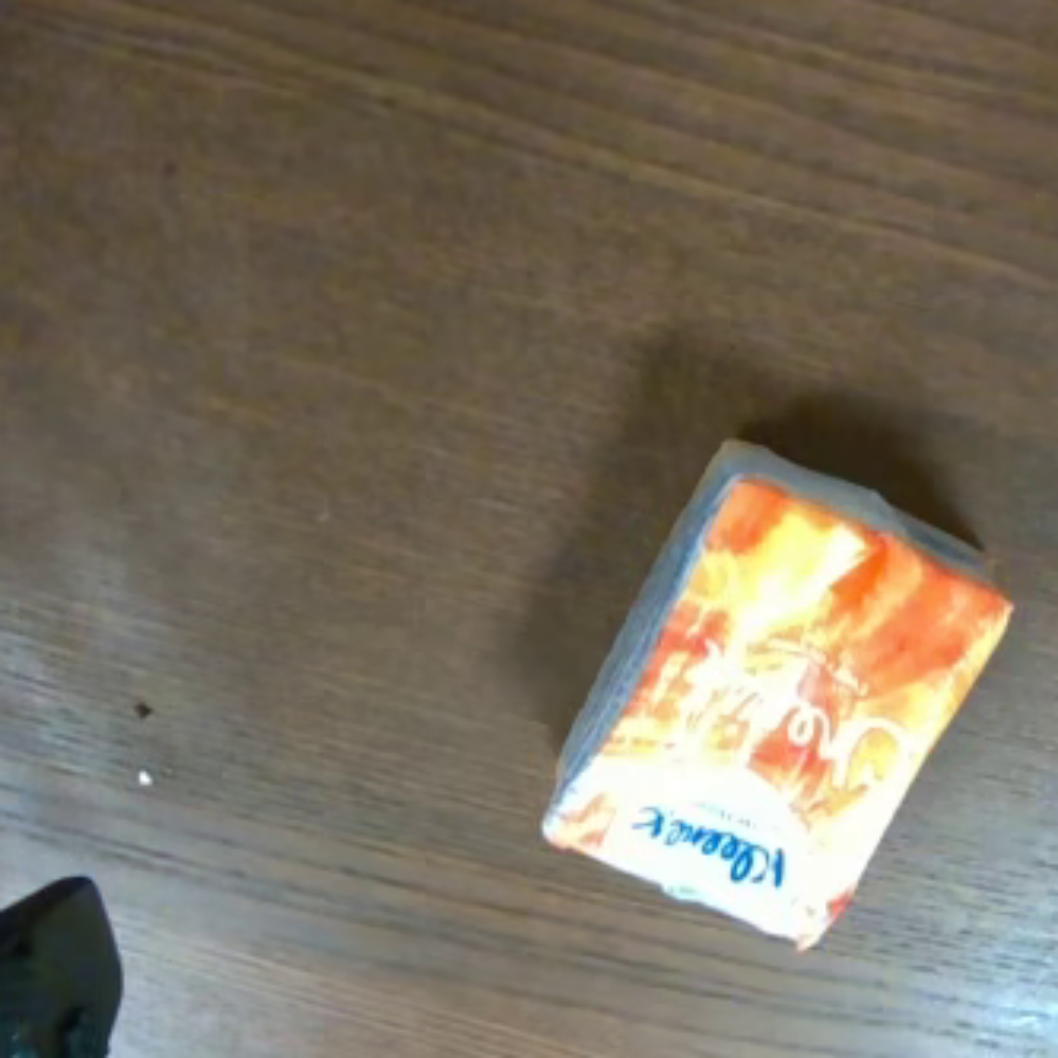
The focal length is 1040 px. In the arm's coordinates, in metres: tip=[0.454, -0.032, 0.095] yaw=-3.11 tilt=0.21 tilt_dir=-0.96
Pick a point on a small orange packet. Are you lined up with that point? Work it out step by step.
Small orange packet: pixel (814, 624)
Where the gripper would land: (682, 645)
Error right in the picture ~ 0.020 m
Error up in the picture ~ 0.005 m
Picture right, in the arm's axes = (cos(yaw), sin(yaw)) = (cos(-3.11), sin(-3.11)) = (-1.000, -0.032)
Picture up, in the arm's axes = (-sin(yaw), cos(yaw)) = (0.032, -1.000)
Move = error right * picture right + error up * picture up = 0.020 * (-1.000, -0.032) + 0.005 * (0.032, -1.000) = (-0.020, -0.006) m
New position = tip + move = (0.454, -0.032) + (-0.020, -0.006) = (0.434, -0.038) m
Length of the move = sqrt((-0.020)**2 + (-0.006)**2) = 0.021 m
Lined up (within 0.02 m)? 0.021 >= 0.02, so no
